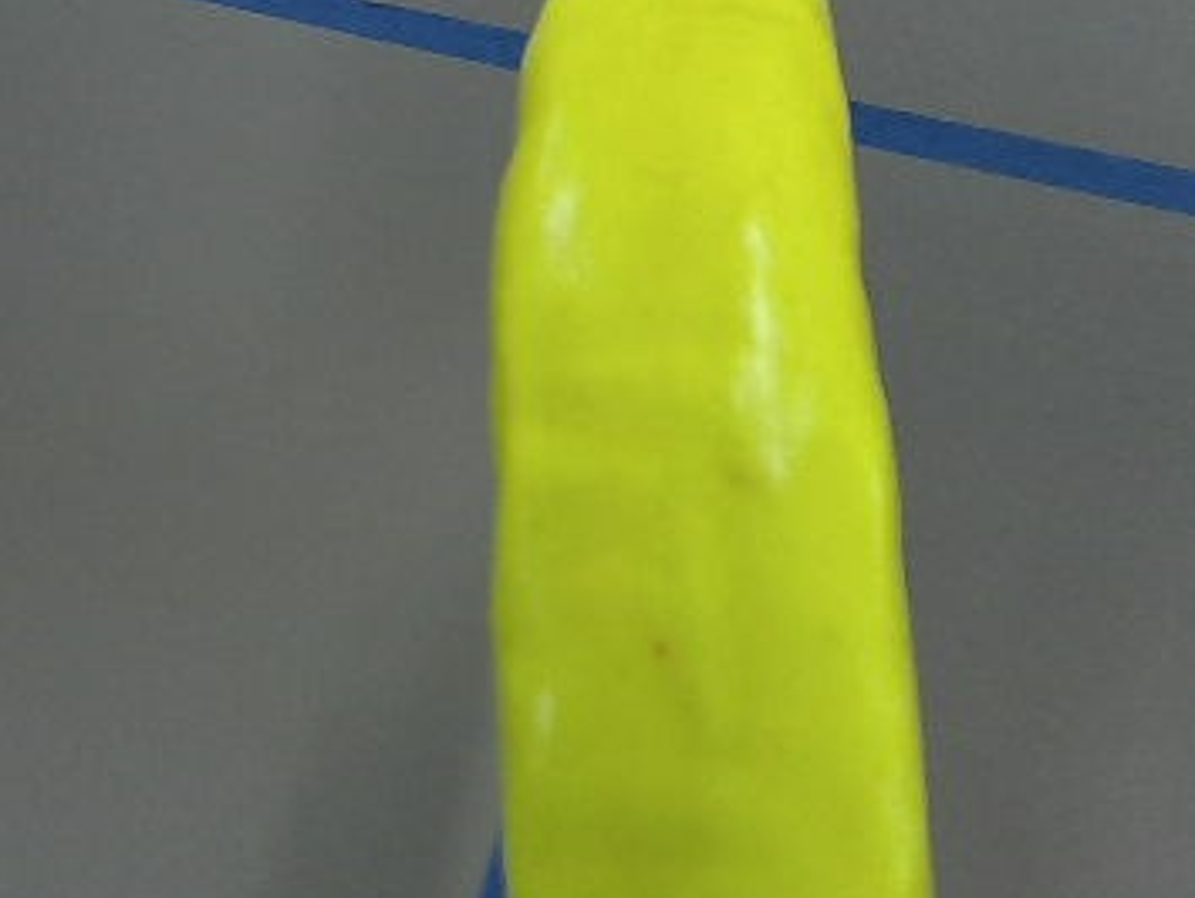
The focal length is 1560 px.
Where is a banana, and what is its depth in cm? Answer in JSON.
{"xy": [717, 852], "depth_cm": 12.4}
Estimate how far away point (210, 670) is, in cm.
37.4
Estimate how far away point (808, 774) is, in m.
0.12
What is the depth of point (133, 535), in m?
0.39
